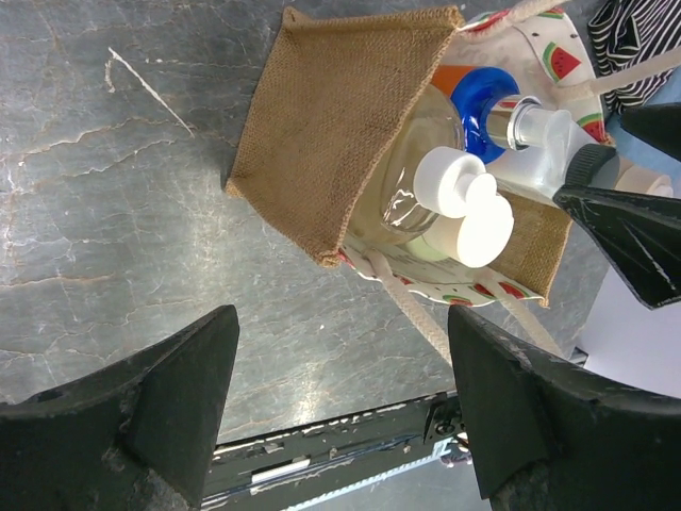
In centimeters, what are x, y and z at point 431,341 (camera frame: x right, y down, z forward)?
(4.2, 4.3, 20.7)

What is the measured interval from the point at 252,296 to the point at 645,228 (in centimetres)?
28.4

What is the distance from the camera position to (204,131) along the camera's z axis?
292 millimetres

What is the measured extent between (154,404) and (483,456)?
0.08 metres

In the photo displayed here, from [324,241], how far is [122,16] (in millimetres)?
186

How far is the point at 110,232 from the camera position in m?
0.28

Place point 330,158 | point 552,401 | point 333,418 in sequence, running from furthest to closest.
1. point 333,418
2. point 330,158
3. point 552,401

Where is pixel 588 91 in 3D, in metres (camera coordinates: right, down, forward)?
(0.161, -0.109, 0.273)

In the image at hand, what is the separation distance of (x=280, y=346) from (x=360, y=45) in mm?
274

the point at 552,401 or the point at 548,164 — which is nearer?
the point at 552,401

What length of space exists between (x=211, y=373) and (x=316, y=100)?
7.28 inches

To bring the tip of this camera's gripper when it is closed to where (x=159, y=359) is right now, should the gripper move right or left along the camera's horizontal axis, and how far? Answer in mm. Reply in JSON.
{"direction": "left", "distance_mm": 41}

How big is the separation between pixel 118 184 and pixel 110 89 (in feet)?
0.20

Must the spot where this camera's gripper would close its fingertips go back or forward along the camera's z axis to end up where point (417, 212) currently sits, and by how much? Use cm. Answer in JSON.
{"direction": "forward", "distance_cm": 6.6}

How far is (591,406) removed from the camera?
0.06 metres

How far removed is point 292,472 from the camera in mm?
473

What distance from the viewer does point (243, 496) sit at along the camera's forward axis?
0.44 meters

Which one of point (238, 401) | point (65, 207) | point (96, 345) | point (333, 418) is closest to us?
point (65, 207)

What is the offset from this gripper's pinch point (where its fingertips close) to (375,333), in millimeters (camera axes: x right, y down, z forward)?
(33, 68, 313)

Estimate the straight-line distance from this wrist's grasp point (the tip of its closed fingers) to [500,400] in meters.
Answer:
0.07

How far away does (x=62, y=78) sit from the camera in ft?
0.79

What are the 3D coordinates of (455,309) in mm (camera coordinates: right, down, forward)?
(36, 18, 136)

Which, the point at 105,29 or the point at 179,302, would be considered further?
the point at 179,302

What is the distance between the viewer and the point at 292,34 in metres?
0.28

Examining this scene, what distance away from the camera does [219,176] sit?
30.9 cm

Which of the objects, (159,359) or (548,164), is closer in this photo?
(159,359)

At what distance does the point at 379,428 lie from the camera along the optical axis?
20.89 inches
